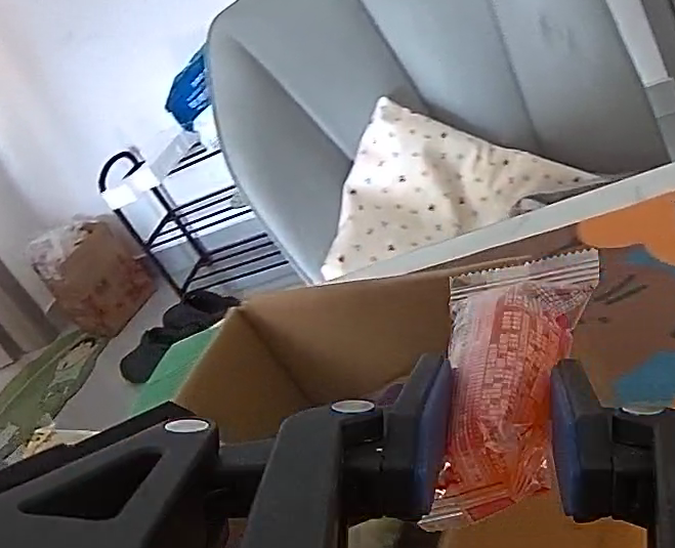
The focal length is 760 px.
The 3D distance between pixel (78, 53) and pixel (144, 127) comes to 309 millimeters.
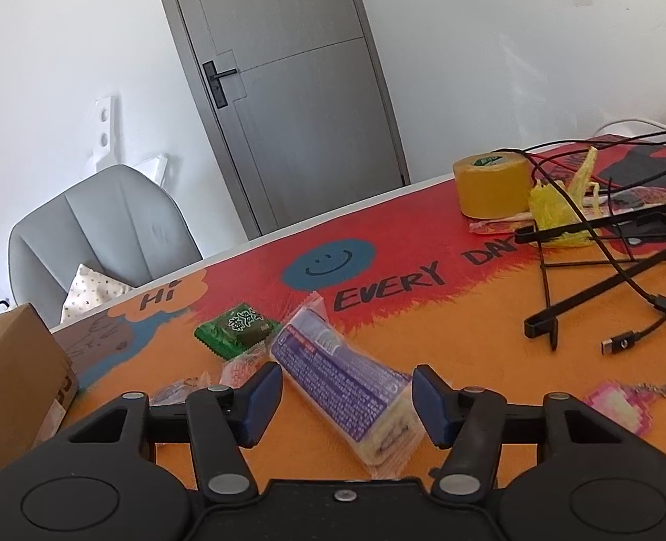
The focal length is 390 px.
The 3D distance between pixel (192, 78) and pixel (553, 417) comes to 1821 millimeters.
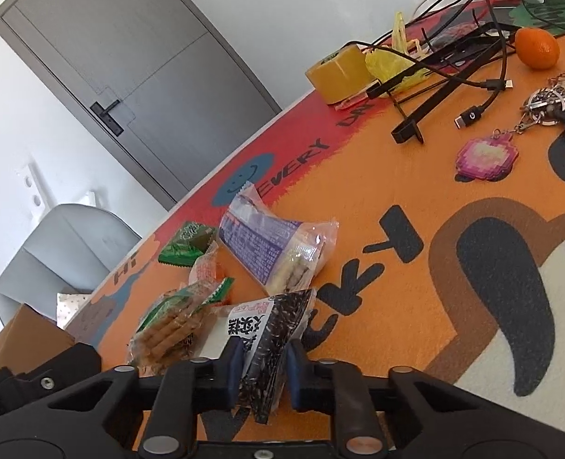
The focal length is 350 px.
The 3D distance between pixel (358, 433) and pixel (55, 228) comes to 1019 millimeters.
